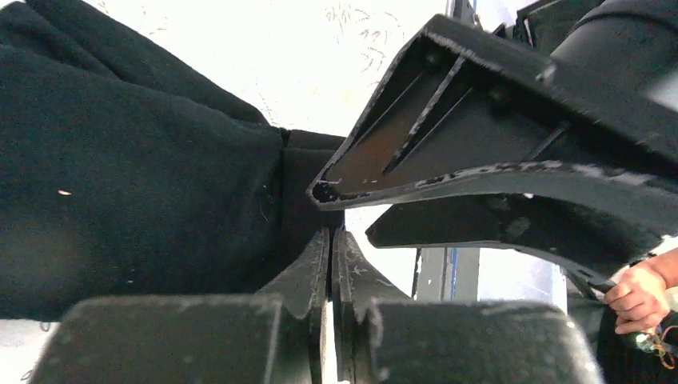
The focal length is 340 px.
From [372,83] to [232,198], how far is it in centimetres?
17.0

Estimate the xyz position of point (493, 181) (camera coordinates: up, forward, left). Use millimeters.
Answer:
(5, 109, -49)

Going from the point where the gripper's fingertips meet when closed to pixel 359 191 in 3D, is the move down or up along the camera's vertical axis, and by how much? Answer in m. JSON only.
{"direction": "up", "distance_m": 0.020}

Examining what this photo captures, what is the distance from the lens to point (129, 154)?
0.12 m

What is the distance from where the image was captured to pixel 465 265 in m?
0.36

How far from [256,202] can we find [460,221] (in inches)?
4.23

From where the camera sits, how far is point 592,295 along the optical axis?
805 millimetres

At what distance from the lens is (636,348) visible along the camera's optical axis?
728 millimetres

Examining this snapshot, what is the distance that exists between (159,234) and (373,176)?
0.276ft

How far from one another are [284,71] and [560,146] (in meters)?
0.16

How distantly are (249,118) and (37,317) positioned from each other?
4.57 inches

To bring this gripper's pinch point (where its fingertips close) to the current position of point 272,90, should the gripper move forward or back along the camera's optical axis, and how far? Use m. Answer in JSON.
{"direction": "forward", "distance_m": 0.052}

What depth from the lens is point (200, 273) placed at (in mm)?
143

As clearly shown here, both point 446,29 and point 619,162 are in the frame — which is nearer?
point 619,162

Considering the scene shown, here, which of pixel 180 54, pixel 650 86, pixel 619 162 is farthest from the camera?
pixel 180 54

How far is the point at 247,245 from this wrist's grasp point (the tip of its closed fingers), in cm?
4.1

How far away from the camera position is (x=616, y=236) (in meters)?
0.15

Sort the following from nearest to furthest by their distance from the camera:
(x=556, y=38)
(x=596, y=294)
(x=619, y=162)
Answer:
(x=619, y=162) → (x=556, y=38) → (x=596, y=294)

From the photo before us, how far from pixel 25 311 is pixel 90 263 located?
0.077 ft

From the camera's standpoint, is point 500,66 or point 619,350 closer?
point 500,66

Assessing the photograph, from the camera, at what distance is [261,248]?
158 mm

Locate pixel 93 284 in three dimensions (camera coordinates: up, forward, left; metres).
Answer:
(-0.030, 0.115, 0.083)

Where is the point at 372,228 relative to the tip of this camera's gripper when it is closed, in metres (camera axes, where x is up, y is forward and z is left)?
(-0.001, 0.055, -0.021)

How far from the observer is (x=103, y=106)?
0.386ft

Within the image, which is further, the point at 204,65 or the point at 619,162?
the point at 204,65

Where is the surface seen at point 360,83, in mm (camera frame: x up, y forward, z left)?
(86, 265, -16)

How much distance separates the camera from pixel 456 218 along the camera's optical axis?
18.7cm
